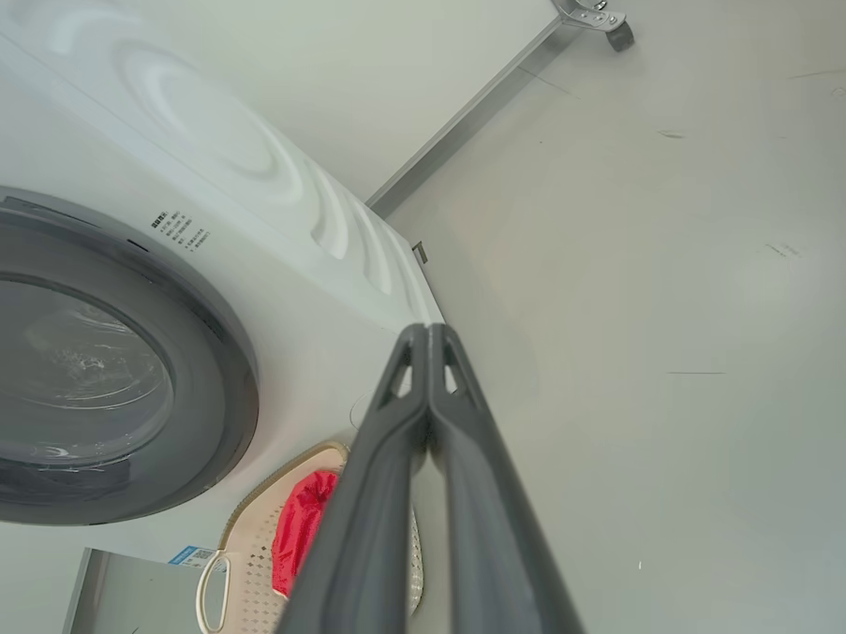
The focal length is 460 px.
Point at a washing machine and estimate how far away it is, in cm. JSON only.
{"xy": [117, 298], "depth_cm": 40.8}
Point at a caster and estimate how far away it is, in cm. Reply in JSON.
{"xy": [621, 37], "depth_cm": 72.6}
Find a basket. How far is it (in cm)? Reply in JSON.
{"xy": [255, 604], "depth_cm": 59.7}
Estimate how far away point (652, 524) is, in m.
0.385
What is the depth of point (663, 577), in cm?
36.1
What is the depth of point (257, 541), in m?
0.640
